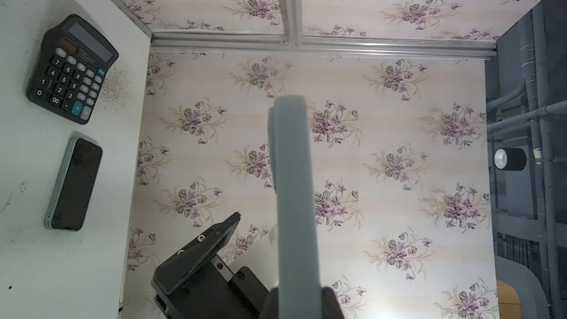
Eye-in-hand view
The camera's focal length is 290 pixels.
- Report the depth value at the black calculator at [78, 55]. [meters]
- 0.484 meters.
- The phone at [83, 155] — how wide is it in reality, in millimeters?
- 63 millimeters.
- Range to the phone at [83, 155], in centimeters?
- 52.4 centimeters.
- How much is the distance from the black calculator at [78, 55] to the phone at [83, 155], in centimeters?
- 16.5 centimeters.
